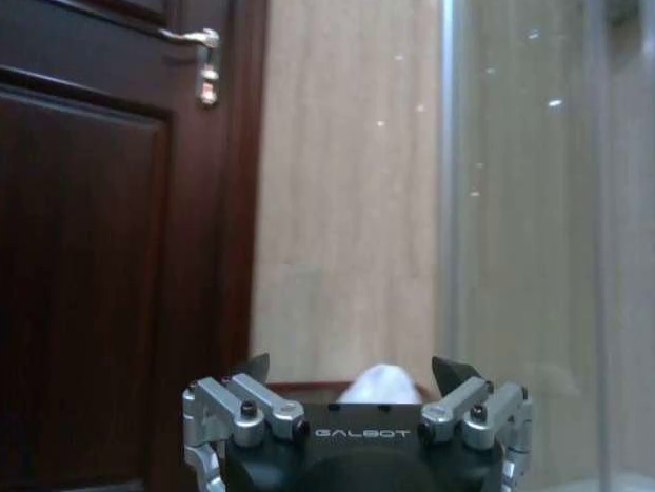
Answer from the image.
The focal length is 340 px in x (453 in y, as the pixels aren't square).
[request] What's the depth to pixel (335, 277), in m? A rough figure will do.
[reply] 0.82 metres
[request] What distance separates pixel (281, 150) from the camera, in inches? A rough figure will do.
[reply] 31 inches
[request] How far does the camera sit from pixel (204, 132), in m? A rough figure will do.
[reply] 0.83 metres
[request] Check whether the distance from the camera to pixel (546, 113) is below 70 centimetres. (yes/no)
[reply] no
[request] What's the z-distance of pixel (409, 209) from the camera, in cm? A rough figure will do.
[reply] 92 centimetres
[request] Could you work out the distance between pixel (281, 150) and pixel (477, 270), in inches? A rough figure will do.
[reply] 23 inches
